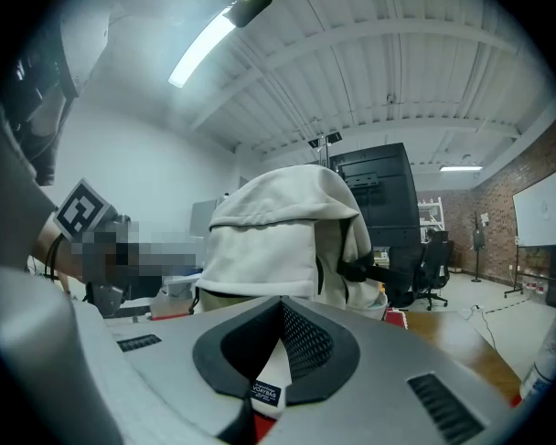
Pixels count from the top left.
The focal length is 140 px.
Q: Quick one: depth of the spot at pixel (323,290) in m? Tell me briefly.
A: 0.22 meters, roughly.
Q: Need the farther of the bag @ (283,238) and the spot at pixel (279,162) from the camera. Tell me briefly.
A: Farther: the spot at pixel (279,162)
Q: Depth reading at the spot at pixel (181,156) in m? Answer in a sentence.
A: I'd estimate 1.77 meters.
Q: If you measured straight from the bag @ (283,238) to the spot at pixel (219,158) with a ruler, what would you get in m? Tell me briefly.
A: 2.69 meters or so.
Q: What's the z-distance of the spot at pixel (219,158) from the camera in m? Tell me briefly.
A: 2.32 meters.
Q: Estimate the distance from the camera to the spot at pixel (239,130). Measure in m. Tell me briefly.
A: 2.26 meters, roughly.
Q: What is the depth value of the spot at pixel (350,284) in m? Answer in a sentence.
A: That's 0.21 meters.
